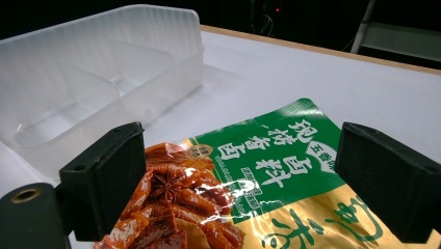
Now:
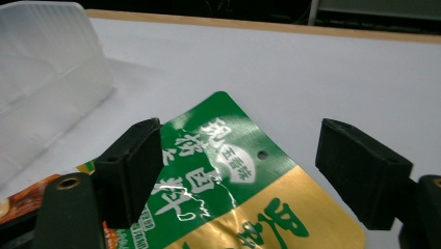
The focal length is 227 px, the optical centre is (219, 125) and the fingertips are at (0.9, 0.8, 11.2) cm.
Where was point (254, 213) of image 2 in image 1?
[346, 197]
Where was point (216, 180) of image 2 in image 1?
[309, 167]
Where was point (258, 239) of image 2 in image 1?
[353, 217]
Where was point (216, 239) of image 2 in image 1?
[317, 210]
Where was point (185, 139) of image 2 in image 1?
[276, 132]
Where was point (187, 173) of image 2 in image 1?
[284, 158]
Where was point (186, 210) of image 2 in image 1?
[287, 185]
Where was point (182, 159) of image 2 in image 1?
[277, 146]
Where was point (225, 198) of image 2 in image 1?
[320, 182]
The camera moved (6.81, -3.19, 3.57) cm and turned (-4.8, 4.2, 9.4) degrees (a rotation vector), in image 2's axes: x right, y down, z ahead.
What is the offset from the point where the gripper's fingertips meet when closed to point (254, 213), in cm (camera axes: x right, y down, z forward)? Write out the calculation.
Match in image 1: (346, 197)
Lens distortion: small
Corrected for the turn = (346, 197) rotated by (4.8, -4.2, -9.4) degrees = (331, 155)
Disparity in x = 331 − 254 = 77 px
Pixels from centre = 331 − 219 = 112 px
Depth = (focal length × move right − pixels from centre × move ahead) / disparity = (227 × 6.81 − 112 × 3.57) / 77 = (1545.87 − 399.84) / 77 = 1146.03 / 77 = 14.9 cm
Right of the camera = (x − centre x) × depth / focal length = (254 − 219) × 14.9 / 227 = 2.3 cm
Down from the camera = (y − centre y) × depth / focal length = (213 − 125) × 14.9 / 227 = 5.8 cm
Offset = (right, down, depth) − fingertips = (2.3, 5.8, 14.9) − (0.9, 0.8, 11.2) = (1.4, 5.0, 3.7) cm
Between the fingers? no
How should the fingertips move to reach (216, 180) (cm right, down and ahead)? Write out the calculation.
Match in image 1: (309, 167)
Lens distortion: small
Corrected for the turn = (309, 167) rotated by (4.8, -4.2, -9.4) degrees = (293, 134)
Disparity in x = 293 − 216 = 77 px
Pixels from centre = 293 − 219 = 74 px
Depth = (focal length × move right − pixels from centre × move ahead) / disparity = (227 × 6.81 − 74 × 3.57) / 77 = (1545.87 − 264.18) / 77 = 1281.69 / 77 = 16.6 cm
Right of the camera = (x − centre x) × depth / focal length = (216 − 219) × 16.6 / 227 = -0.2 cm
Down from the camera = (y − centre y) × depth / focal length = (180 − 125) × 16.6 / 227 = 4.0 cm
Offset = (right, down, depth) − fingertips = (-0.2, 4.0, 16.6) − (0.9, 0.8, 11.2) = (-1.1, 3.2, 5.4) cm
Between the fingers? no
